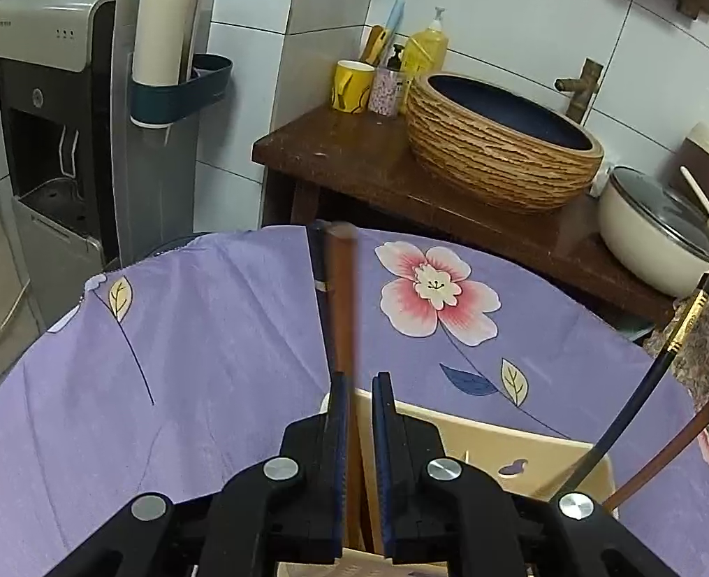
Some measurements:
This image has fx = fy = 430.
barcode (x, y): barcode not visible
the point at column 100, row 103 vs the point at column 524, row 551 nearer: the point at column 524, row 551
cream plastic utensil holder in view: 1
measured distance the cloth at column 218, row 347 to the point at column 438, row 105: 0.50 metres
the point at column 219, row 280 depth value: 0.41 metres
